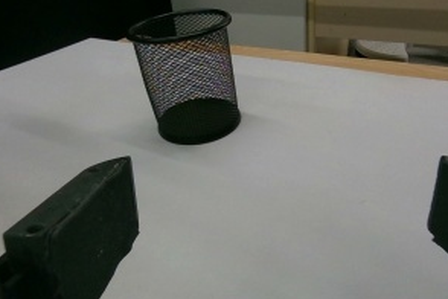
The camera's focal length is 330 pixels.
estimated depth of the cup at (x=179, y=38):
24.6 cm.
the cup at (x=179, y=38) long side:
12.9 cm.
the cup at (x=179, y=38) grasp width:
7.7 cm.
